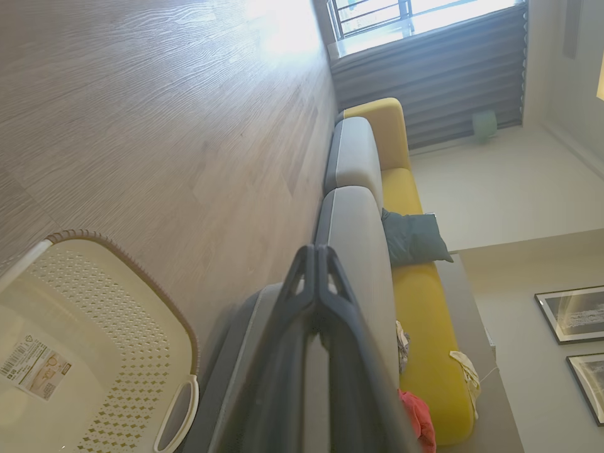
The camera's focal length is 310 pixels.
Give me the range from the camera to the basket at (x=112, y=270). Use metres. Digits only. 0.42
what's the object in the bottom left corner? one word Basket
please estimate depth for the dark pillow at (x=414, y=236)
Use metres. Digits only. 2.00
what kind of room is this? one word Lounge
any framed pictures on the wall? Yes, there are framed pictures on the wall.
